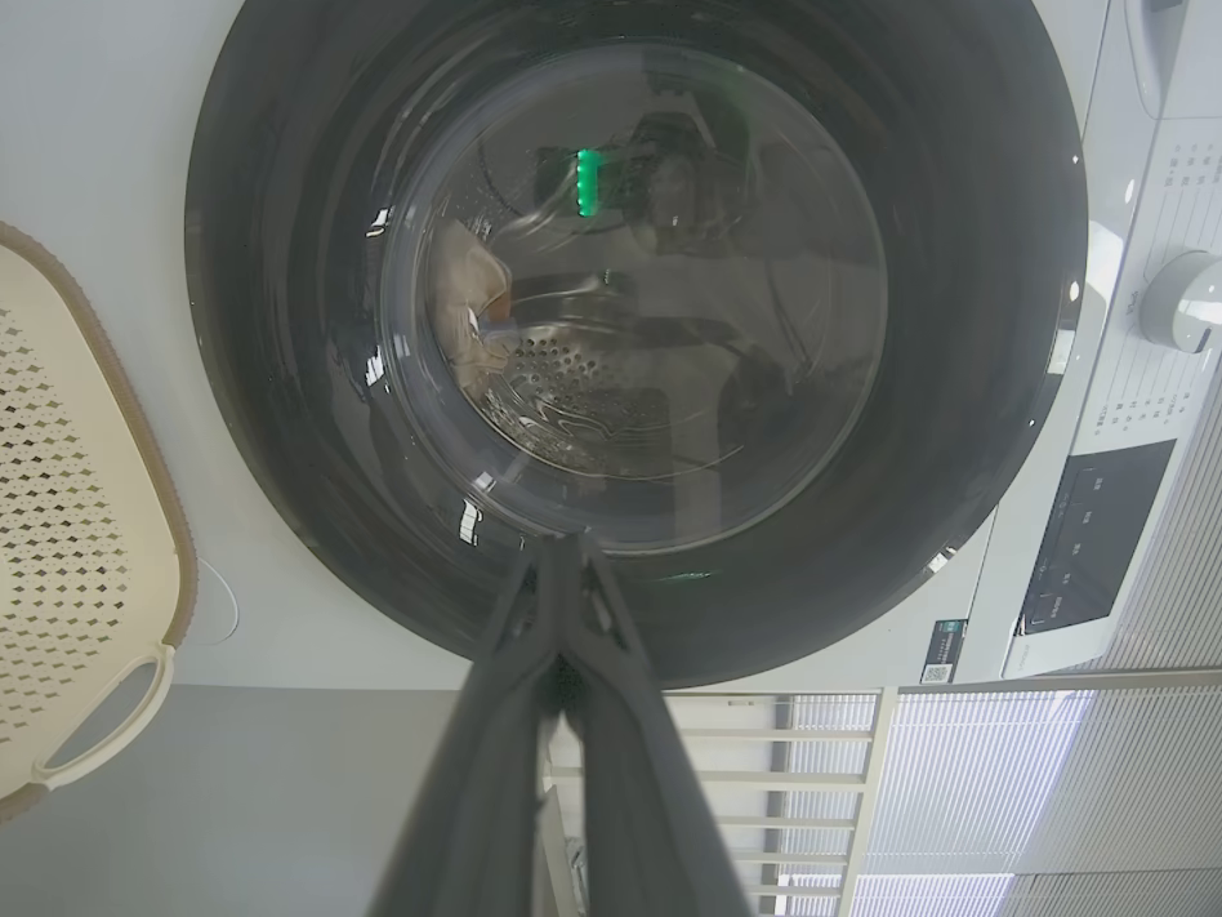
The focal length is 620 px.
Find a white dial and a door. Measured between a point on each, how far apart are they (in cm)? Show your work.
White dial: pixel (1194, 299), depth ≈ 32.6 cm
Door: pixel (294, 377), depth ≈ 35.0 cm
Gap across the image ≈ 50.0 cm
Depth gap = 35.0 − 32.6 = 2.4 cm
Total distance = √(gap across the image² + depth gap²) = √(50.0² + 2.4²) = 50.1 cm
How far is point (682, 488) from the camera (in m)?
0.41
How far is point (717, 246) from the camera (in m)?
0.35
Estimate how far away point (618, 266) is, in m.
0.37
